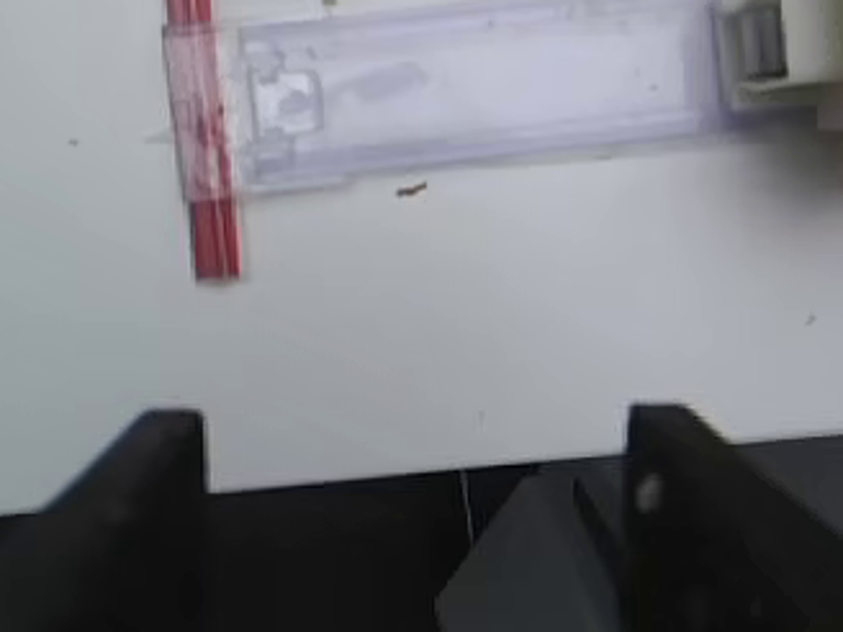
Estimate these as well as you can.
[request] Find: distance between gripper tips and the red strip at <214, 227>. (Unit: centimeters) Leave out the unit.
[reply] 16.7
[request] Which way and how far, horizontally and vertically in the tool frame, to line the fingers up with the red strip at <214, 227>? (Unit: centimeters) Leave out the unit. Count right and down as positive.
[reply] (-4.3, 3.6)
